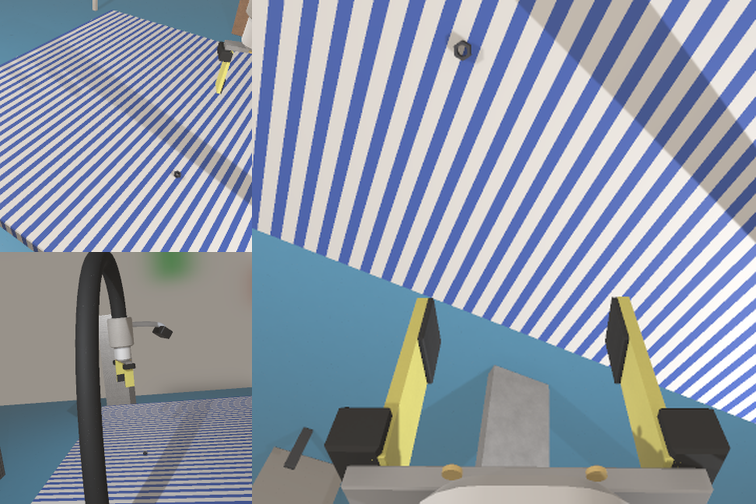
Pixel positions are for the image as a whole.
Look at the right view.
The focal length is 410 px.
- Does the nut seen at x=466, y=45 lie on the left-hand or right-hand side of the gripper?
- Left.
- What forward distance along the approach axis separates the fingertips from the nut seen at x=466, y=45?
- ~24.1 cm.
